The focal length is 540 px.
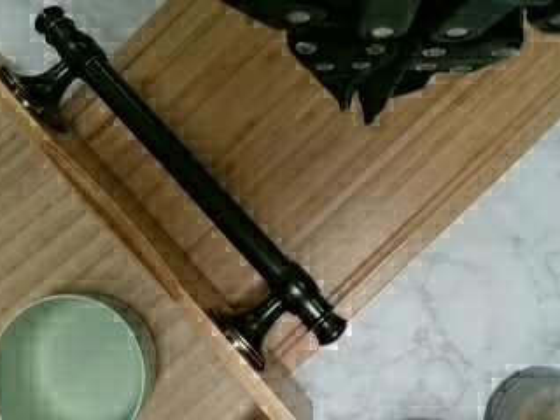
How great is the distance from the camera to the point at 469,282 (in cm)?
45.9

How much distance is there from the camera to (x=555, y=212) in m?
0.46

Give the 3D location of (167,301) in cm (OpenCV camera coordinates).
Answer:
(-9.3, 7.6, 44.3)

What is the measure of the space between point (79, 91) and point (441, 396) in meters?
0.40

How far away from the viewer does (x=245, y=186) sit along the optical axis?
0.46 meters

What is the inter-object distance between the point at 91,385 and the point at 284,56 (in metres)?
0.32

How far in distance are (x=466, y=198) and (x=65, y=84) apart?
331 millimetres

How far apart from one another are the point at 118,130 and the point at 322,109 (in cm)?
17.5

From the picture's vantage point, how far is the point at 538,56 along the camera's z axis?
452 mm

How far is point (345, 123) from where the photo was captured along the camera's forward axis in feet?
1.49

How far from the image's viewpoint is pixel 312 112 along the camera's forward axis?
0.46 meters

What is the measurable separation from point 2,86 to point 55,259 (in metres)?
0.15

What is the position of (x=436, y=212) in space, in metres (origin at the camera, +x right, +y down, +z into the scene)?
(0.128, 0.002, 0.448)

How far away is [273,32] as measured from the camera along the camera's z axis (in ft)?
1.51

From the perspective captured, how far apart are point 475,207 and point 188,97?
0.854 ft

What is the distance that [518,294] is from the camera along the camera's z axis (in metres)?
0.46

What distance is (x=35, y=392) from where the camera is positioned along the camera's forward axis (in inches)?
16.57

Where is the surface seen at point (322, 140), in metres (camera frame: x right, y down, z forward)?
(0.036, -0.058, 0.455)
